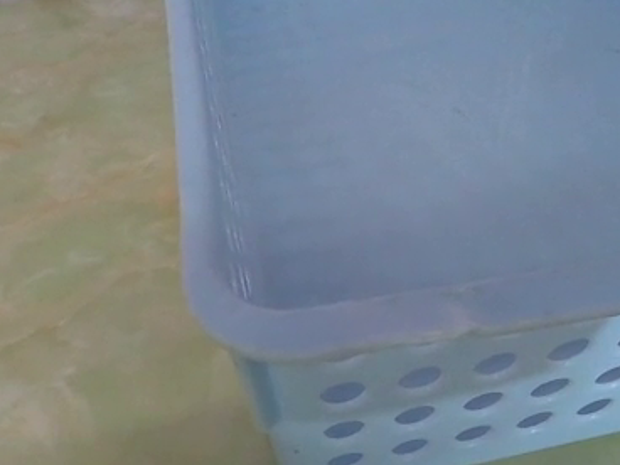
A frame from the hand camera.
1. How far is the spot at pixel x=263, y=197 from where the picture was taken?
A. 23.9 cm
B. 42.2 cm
A.
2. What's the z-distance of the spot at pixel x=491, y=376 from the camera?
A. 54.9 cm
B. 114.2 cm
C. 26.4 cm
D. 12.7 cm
D.
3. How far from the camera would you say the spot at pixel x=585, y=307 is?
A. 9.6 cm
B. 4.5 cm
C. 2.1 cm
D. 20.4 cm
A.
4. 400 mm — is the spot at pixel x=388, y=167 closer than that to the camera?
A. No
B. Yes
B.
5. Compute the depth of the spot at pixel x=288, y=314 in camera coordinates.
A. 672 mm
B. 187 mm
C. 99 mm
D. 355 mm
C.
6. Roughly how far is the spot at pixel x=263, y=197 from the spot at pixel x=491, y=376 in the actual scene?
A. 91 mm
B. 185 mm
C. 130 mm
C.
